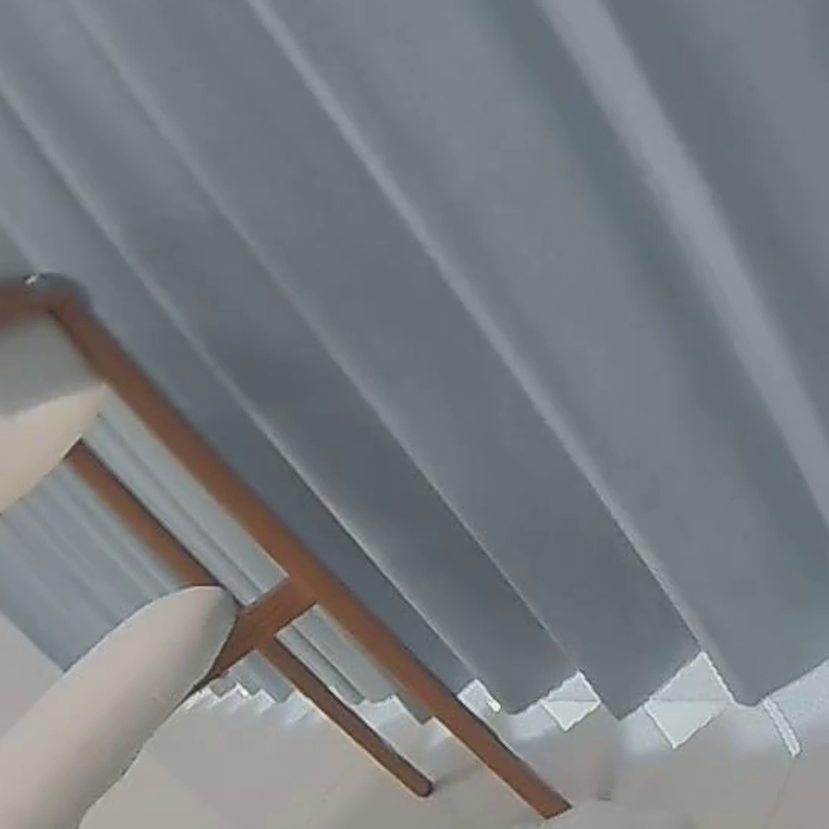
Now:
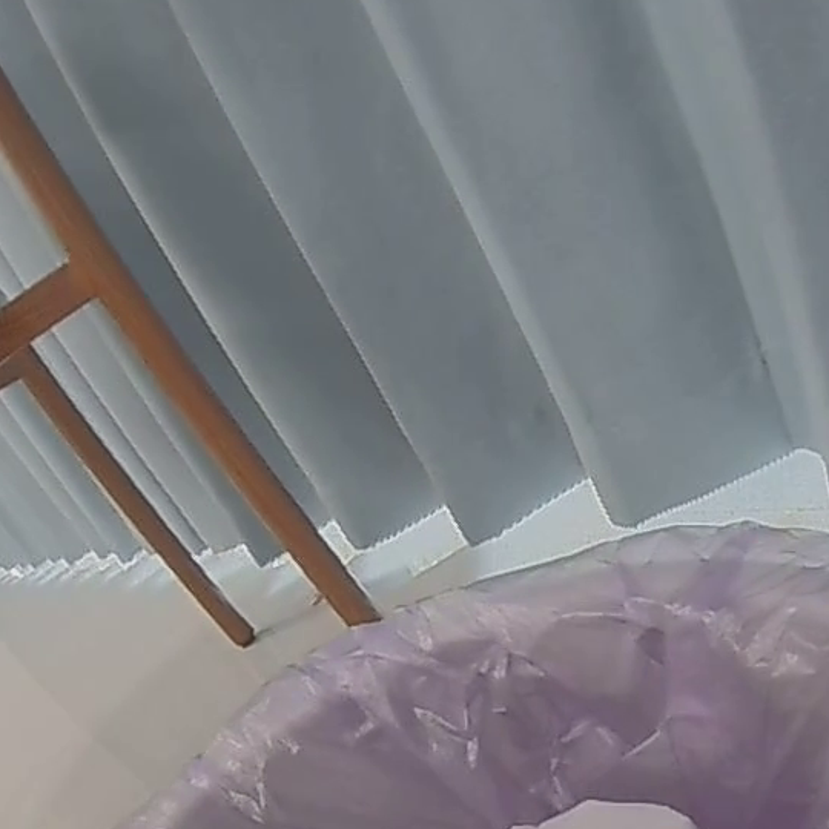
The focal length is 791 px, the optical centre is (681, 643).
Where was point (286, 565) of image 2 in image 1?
[438, 727]
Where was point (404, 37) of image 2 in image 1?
[531, 378]
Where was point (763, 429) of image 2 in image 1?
out of view
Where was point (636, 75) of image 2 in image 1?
[717, 376]
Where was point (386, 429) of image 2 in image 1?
[528, 615]
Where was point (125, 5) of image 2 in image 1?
[249, 296]
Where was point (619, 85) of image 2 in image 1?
[705, 386]
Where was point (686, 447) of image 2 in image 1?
[788, 641]
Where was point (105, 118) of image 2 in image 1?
[250, 393]
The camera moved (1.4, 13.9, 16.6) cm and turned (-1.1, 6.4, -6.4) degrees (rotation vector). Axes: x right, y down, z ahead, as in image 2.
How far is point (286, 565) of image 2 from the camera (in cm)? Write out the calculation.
Same point in image 1: (438, 727)
Lens distortion: too large to triangulate
Depth ≈ 95.6 cm
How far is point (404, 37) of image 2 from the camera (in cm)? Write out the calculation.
Same point in image 1: (531, 378)
Lens distortion: too large to triangulate
Depth ≈ 38.9 cm
